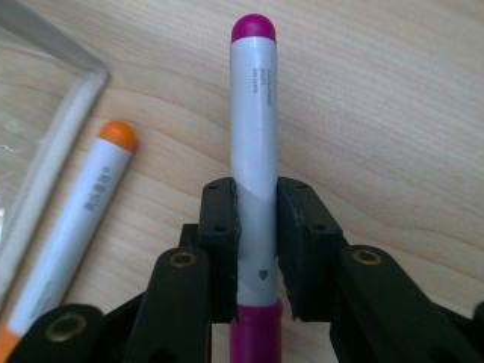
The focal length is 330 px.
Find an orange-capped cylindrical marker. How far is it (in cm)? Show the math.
Pixel: (114, 145)
Endpoints: (48, 238), (81, 255)
Size in the image = sqrt((81 - 48)^2 + (255 - 238)^2) = 37 px
Actual size ≈ 1.4 cm
Distance = focal length * actual size / size in the image = 330 * 1.4 / 37 = 12.5 cm
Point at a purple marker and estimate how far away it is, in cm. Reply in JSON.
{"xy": [254, 333], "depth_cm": 9.3}
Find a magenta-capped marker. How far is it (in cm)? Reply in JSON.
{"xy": [254, 26], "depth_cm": 9.4}
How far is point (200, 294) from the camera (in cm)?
6.1
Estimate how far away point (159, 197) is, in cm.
13.8
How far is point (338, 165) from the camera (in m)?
0.132
